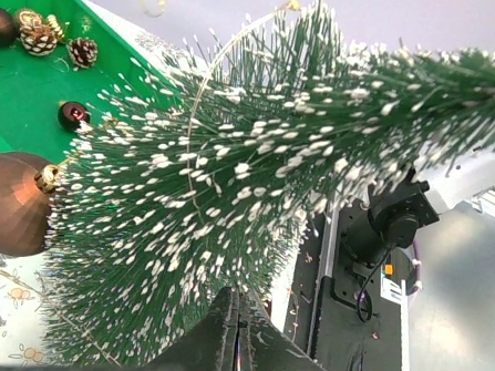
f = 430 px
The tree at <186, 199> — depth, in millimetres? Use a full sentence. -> Looking through the camera, the tree at <186, 199> is about 147 millimetres away.
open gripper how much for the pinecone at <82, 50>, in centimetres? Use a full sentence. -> From the image, the width of the pinecone at <82, 50> is estimated at 3.7 centimetres.
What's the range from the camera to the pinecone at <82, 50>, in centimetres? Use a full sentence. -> The pinecone at <82, 50> appears at a camera distance of 58.9 centimetres.
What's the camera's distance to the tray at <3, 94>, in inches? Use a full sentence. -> From where the picture was taken, the tray at <3, 94> is about 20.7 inches away.
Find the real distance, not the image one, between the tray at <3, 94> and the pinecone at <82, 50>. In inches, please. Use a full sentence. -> The direct distance between the tray at <3, 94> and the pinecone at <82, 50> works out to 5.0 inches.
